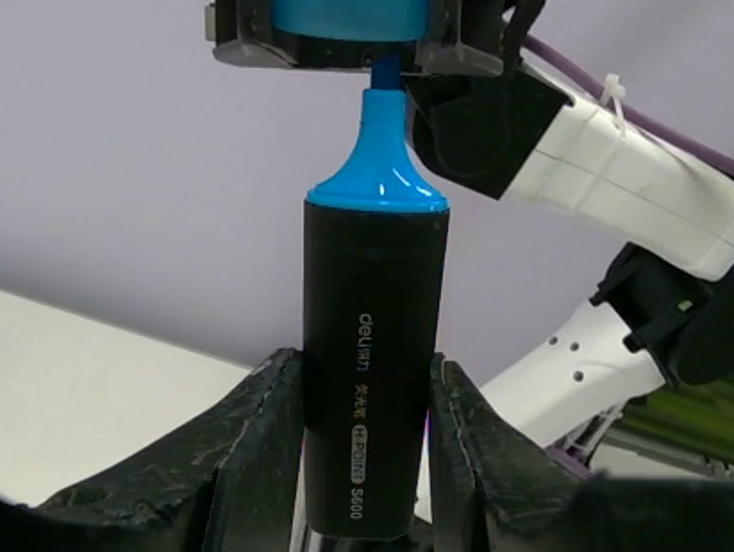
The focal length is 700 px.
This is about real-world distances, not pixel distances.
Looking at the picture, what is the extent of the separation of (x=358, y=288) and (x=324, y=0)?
0.050m

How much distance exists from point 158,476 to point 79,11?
2.168 ft

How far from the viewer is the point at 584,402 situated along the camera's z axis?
0.457 m

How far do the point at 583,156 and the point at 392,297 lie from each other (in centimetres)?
23.7

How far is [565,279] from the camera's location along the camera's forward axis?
739mm

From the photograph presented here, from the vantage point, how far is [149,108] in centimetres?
68.4

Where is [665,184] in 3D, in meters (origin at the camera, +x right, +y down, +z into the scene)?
(0.158, -0.048, 0.365)

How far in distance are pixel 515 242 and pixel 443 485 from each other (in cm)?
65.9

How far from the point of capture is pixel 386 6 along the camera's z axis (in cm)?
11.5

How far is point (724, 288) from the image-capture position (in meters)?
0.407

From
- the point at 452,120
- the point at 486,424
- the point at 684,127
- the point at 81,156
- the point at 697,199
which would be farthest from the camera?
the point at 81,156

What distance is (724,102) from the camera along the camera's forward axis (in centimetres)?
62.7

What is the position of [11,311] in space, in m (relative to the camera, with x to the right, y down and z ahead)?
(-0.366, 0.037, 0.733)

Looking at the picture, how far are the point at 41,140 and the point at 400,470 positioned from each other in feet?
2.223

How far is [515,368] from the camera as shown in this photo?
1.593 ft

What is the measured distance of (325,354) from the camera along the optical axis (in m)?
0.137

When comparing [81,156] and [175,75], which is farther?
[81,156]

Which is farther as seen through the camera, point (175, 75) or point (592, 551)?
point (175, 75)

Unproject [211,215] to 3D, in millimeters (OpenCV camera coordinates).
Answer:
(-160, -63, 737)

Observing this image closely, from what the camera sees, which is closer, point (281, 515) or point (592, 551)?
point (592, 551)

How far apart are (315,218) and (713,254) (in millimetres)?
339

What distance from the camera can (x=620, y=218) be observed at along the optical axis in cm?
37.0

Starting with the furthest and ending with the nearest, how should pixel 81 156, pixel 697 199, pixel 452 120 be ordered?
pixel 81 156, pixel 697 199, pixel 452 120
